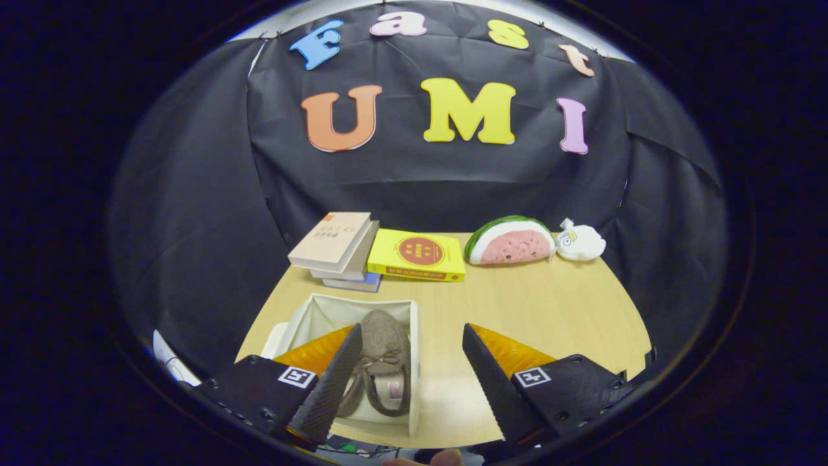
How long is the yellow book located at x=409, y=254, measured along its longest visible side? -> 26cm
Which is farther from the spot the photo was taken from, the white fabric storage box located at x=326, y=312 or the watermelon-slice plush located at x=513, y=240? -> the watermelon-slice plush
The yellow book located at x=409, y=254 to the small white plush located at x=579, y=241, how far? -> 57cm
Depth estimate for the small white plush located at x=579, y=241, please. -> 56cm
